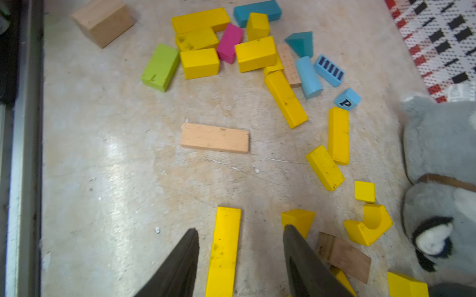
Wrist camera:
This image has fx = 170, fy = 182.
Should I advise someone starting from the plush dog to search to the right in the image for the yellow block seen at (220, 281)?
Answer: No
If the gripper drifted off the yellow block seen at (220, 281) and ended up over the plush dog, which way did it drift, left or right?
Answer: Right
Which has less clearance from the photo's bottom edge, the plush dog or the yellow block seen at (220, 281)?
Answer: The yellow block
